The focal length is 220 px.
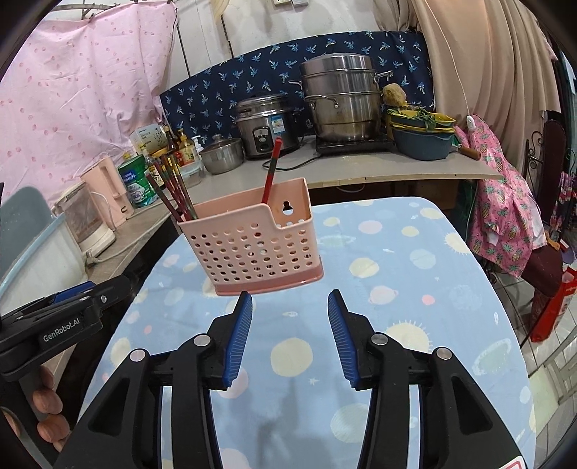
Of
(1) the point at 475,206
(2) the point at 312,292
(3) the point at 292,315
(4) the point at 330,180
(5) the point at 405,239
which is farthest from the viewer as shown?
(1) the point at 475,206

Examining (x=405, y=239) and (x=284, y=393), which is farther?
(x=405, y=239)

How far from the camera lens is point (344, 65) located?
0.523m

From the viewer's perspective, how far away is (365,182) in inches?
21.66

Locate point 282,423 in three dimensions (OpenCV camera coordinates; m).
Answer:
(-0.008, 0.193, 0.181)

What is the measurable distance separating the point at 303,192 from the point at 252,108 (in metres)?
0.633

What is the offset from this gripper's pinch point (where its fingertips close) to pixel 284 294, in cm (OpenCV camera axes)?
(-0.9, 4.2, 20.4)

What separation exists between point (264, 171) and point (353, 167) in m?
0.301

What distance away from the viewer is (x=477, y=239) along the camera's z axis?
62.7cm

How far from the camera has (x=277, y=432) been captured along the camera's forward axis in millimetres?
172

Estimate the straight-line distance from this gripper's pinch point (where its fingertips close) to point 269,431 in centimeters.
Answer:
17.3

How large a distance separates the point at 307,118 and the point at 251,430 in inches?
45.65

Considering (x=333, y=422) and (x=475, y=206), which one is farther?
(x=475, y=206)

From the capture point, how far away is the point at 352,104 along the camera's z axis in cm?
60.3

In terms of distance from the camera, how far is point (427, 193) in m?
0.647

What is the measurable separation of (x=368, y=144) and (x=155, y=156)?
0.984m

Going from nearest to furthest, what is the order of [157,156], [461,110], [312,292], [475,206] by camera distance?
[312,292] → [475,206] → [461,110] → [157,156]

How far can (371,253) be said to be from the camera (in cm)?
35.9

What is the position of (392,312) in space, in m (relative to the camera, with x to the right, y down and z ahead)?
(0.134, 0.091, 0.260)

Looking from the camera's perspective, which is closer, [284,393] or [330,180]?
[284,393]

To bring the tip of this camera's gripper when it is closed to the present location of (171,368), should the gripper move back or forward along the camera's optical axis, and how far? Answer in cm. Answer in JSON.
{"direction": "back", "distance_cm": 6.6}

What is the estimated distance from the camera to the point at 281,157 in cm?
84.0

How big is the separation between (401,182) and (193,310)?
651mm

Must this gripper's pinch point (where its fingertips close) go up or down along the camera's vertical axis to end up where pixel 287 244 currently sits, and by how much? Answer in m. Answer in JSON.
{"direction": "up", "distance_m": 0.034}

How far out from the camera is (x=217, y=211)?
1.096 feet

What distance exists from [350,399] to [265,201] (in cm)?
27.6

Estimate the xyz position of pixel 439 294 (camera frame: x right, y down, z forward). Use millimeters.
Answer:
(210, 73, 257)
